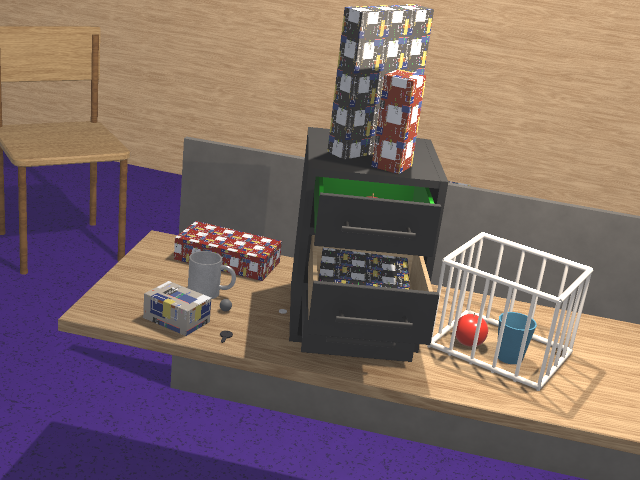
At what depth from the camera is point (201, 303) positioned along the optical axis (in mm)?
1941

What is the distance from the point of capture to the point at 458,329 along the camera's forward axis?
2.000 m

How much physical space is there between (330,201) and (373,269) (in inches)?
7.89

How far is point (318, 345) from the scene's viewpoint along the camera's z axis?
1.880 m

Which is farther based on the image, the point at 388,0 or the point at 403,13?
the point at 388,0

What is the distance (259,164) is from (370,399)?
784mm

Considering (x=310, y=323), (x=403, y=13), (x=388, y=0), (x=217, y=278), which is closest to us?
(x=310, y=323)

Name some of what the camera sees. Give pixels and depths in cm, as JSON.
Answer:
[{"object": "box", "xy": [177, 308], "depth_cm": 191.5}]

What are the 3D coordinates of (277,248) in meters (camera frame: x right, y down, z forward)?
(-0.105, 0.021, 2.263)

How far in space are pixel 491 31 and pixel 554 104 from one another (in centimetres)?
42.3

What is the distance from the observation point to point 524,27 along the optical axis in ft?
12.957

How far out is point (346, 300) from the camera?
1.676m

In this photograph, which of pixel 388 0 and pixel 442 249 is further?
pixel 388 0

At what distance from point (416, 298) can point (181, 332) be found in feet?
1.767

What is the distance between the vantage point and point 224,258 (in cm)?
221.3

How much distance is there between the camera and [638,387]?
6.368 feet

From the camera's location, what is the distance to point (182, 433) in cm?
267.9

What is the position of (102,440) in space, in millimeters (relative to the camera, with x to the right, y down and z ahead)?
(-617, 569, 2608)
